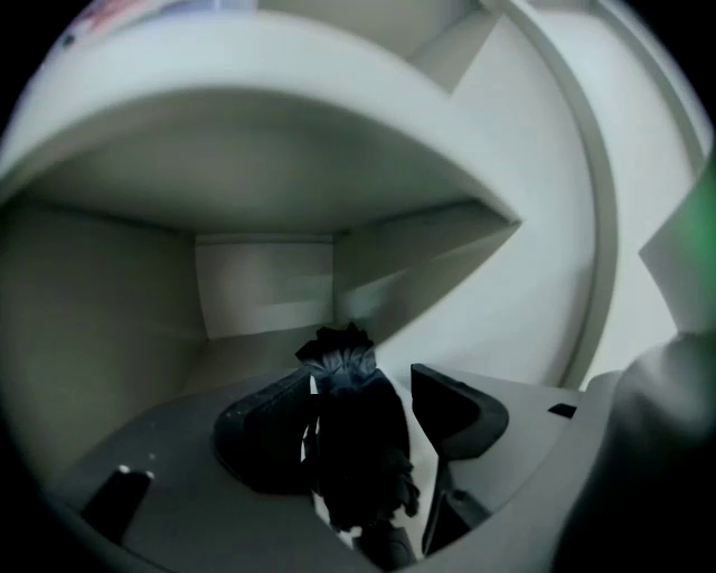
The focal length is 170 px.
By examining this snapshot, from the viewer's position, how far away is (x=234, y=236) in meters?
0.262

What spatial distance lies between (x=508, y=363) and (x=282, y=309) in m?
0.372

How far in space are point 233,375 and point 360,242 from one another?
29.3 cm

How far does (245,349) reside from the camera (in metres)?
0.275

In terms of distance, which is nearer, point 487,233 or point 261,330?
point 487,233

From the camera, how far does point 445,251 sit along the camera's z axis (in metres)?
0.129

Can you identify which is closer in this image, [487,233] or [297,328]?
[487,233]

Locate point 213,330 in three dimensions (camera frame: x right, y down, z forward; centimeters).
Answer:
(-30.4, 9.3, 27.9)

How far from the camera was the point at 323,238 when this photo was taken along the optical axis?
1.125ft

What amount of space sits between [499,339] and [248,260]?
383 millimetres

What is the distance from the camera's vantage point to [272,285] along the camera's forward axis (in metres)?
0.325

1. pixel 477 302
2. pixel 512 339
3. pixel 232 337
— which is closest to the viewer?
pixel 512 339

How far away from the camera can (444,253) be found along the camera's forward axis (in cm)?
13.0

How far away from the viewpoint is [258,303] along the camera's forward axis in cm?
32.0

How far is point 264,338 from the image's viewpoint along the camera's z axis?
1.042 ft

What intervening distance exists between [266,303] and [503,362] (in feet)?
1.245

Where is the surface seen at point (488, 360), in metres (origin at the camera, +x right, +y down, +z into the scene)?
(0.097, 0.057, 0.103)

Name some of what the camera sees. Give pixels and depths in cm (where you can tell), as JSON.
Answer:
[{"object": "dark folded umbrella", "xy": [354, 435]}, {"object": "open grey locker", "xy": [263, 291], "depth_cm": 31.9}]
